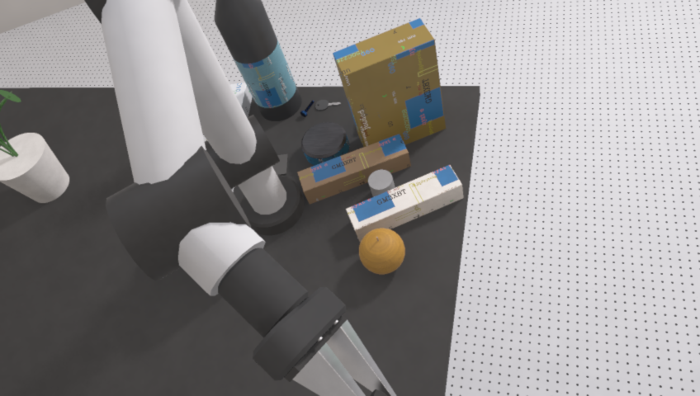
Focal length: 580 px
<question>nearer the camera? point x=155, y=182 or point x=271, y=96
1) point x=155, y=182
2) point x=271, y=96</question>
<answer>1</answer>
<question>nearer the camera? point x=553, y=298 or the can near x=324, y=143
1) the can near x=324, y=143
2) point x=553, y=298</question>
<answer>1</answer>
<question>How far from the camera would you say the box near x=353, y=168 is?
1) 50.2cm
2) 98.8cm
3) 194.3cm
4) 25.5cm</question>
<answer>2</answer>
<question>What is the distance between the camera and point x=377, y=148?
1) 230.1cm
2) 100.0cm
3) 66.0cm
4) 151.7cm</question>
<answer>2</answer>
<question>Is the gap between the camera and point x=24, y=155 smaller than 200cm?
1) Yes
2) No</question>
<answer>1</answer>
<question>depth of point x=328, y=195
1) 66.5cm
2) 43.8cm
3) 101.0cm</question>
<answer>3</answer>
<question>Camera distance of point x=311, y=172?
1) 100.3cm
2) 185.3cm</question>
<answer>1</answer>
<question>Distance, the box near x=353, y=168 to point x=377, y=148?
1) 1.6cm
2) 3.0cm
3) 5.6cm</question>
<answer>3</answer>
